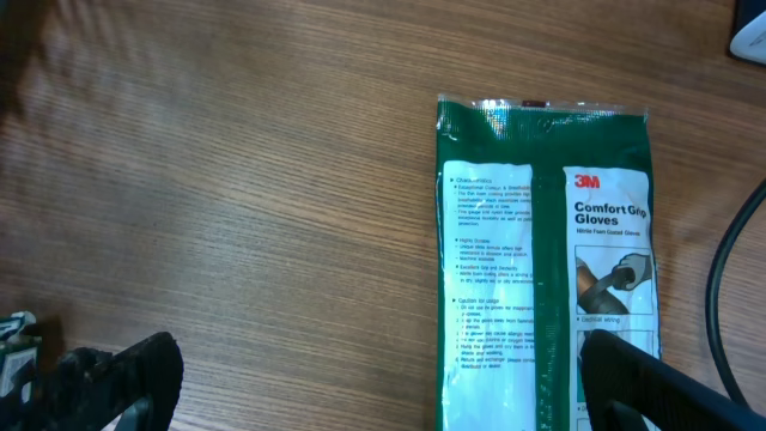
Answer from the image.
The sideways correction needed to align the end effector with the pack at (546, 186) is 9.8cm to the right.
Only counting the approach direction, the pack at (546, 186) is forward of the fingertip plane by 14.6cm.
